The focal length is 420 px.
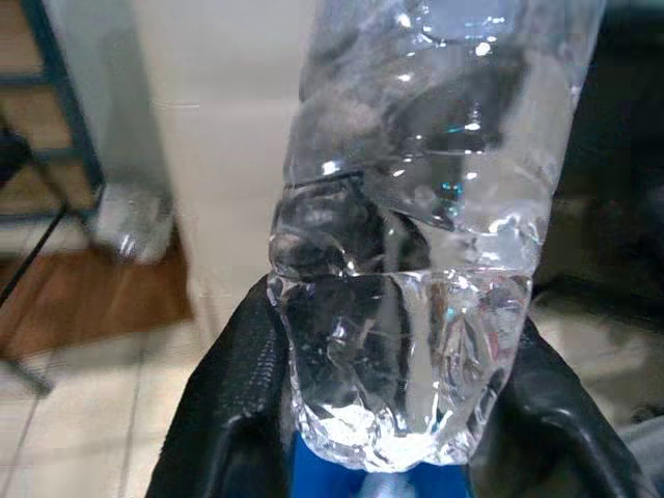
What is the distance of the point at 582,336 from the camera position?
0.951 metres

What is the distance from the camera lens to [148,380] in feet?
2.810

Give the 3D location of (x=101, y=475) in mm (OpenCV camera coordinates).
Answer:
(-416, 407, 748)

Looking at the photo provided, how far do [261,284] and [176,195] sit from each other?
605 millimetres

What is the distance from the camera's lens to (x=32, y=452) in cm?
76.8

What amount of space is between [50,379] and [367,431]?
1.001 m

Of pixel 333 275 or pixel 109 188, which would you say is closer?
pixel 333 275

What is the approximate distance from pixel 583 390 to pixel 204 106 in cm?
57.8

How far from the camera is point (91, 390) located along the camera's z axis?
0.839 metres

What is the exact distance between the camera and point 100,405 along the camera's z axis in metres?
0.820

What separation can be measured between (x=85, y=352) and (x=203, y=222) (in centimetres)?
47.6

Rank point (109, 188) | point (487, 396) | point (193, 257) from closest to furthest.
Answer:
point (487, 396), point (193, 257), point (109, 188)

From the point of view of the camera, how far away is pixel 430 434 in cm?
7.0

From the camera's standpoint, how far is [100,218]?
1004 mm

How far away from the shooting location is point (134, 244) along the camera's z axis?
103.3cm

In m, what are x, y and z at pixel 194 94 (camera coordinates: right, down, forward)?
(-0.182, -0.199, 0.548)

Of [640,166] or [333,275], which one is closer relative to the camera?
[333,275]
